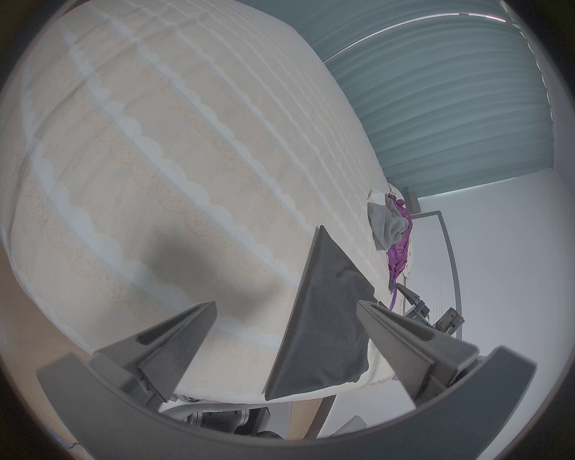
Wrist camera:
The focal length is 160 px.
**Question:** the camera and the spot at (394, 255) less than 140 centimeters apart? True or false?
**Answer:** true

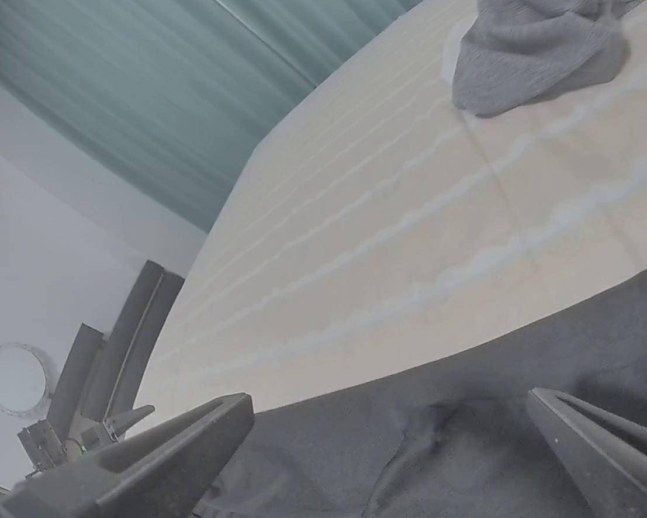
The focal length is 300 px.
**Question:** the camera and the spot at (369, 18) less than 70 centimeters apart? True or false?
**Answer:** false

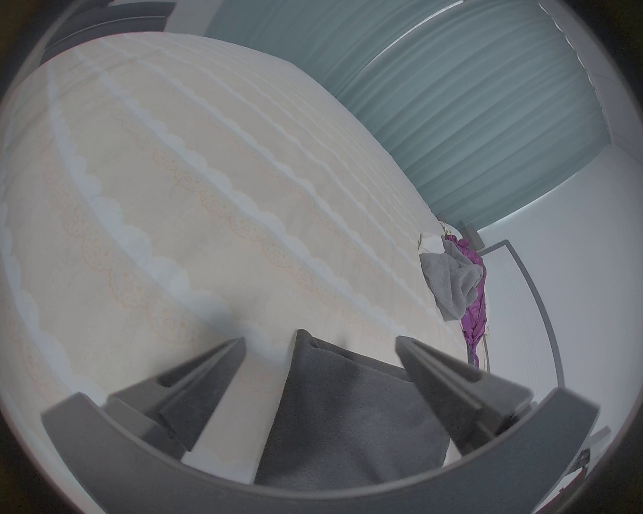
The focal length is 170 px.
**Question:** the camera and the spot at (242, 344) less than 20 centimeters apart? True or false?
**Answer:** true

